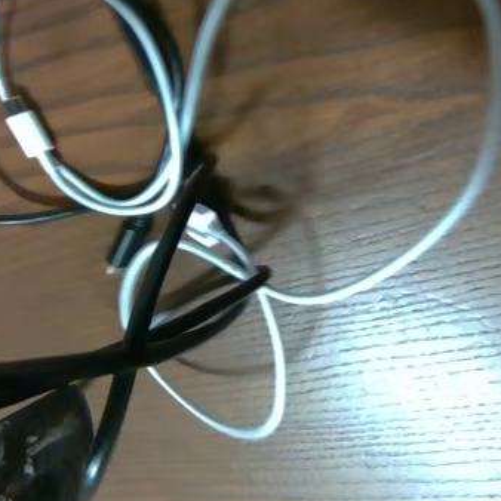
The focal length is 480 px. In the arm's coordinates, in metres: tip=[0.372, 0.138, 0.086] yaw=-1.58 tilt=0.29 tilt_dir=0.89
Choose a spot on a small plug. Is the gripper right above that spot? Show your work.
Small plug: at (135, 226)
Spot straight below the gripper: (377, 288)
Gap right in the image: about -0.102 m
Gap up in the image: about 0.020 m
Image right, in the arm's axes = (cos(yaw), sin(yaw)) = (cos(-1.58), sin(-1.58)) = (-0.009, -1.000)
Image up, in the arm's axes = (-sin(yaw), cos(yaw)) = (1.000, -0.009)
Move = gap right * image right + gap up * image up = -0.102 * (-0.009, -1.000) + 0.020 * (1.000, -0.009) = (0.021, 0.102) m
New position = tip + move = (0.372, 0.138) + (0.021, 0.102) = (0.393, 0.240) m
Distance to move = sqrt(0.021^2 + 0.102^2) = 0.104 m
Lined up (within 0.02 m)? 0.104 >= 0.02, so no
